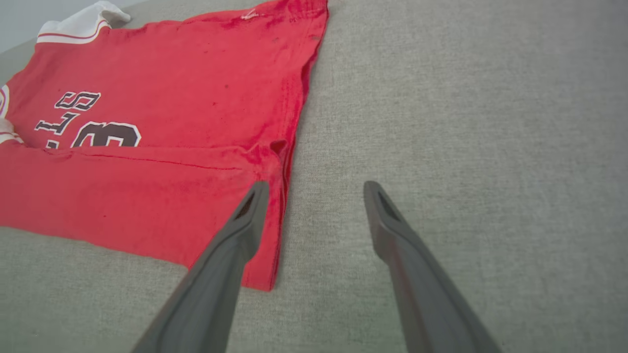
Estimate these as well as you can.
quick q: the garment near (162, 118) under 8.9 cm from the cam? no
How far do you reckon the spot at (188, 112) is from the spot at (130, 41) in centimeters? about 16.4 cm
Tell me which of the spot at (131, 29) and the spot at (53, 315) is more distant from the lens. the spot at (131, 29)
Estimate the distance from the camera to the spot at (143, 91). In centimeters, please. about 22.6 cm
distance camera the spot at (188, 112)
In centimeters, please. about 20.1 cm
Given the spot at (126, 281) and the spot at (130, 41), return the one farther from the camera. the spot at (130, 41)
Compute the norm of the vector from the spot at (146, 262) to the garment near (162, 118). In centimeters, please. about 11.8 cm
